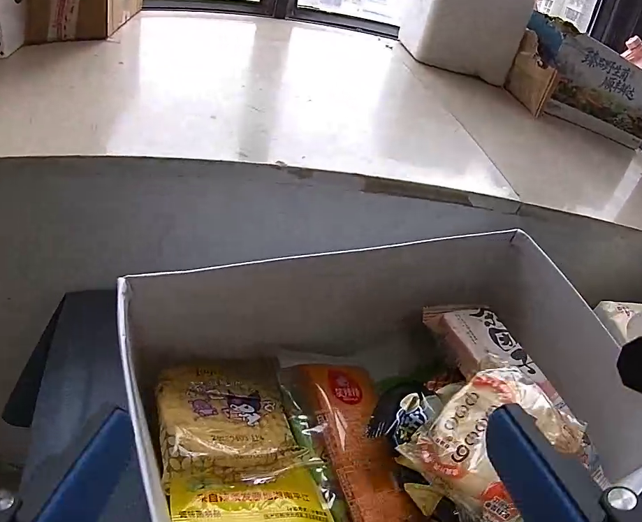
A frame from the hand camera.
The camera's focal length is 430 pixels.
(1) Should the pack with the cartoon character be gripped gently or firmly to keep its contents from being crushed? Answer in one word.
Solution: Gently
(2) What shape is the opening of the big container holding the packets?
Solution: It is roughly rectangular.
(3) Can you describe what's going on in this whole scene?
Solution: An open white box holds a mix of colorful packaged foods, with dark blue gripper parts reaching in from the sides. Behind it is a shiny pale ledge beneath a window, with some cardboard boxes sitting on it.
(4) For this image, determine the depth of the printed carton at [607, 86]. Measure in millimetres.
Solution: 572 millimetres.
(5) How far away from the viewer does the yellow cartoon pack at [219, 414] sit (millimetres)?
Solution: 218 millimetres.
